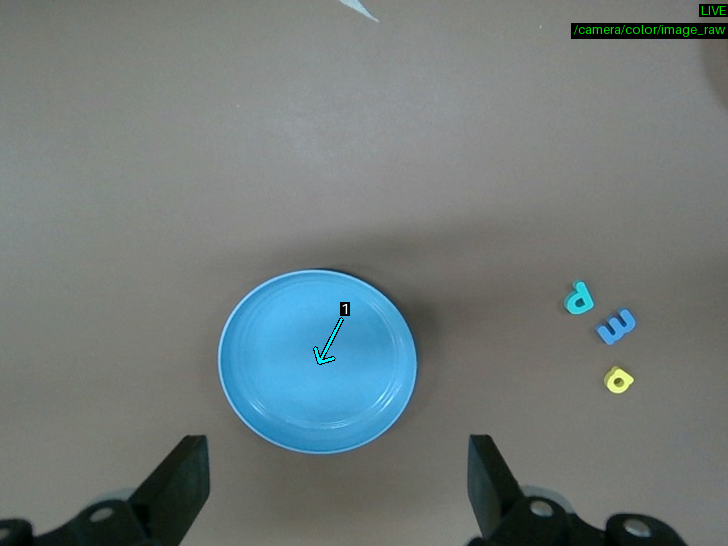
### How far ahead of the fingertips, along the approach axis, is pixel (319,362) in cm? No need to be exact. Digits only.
29

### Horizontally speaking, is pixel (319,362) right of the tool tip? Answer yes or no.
no

